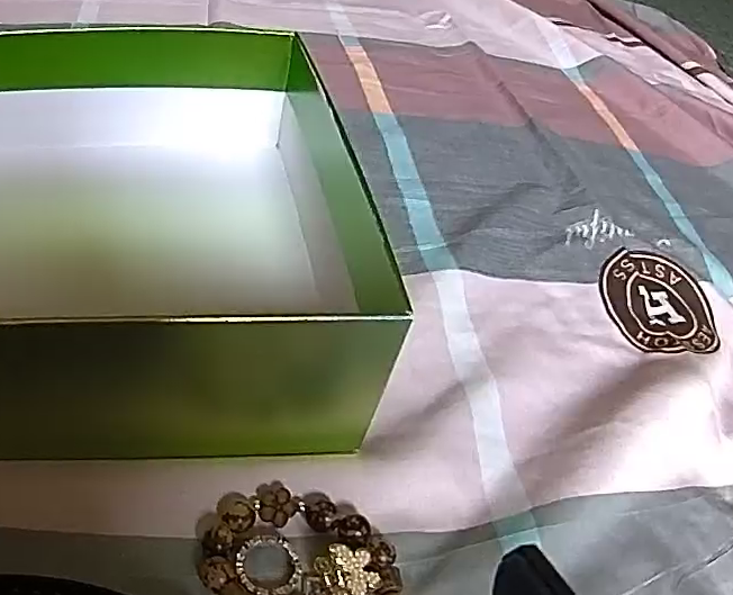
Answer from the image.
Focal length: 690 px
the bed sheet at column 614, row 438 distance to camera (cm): 28.2
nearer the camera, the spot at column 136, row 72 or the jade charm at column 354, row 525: Not in the image
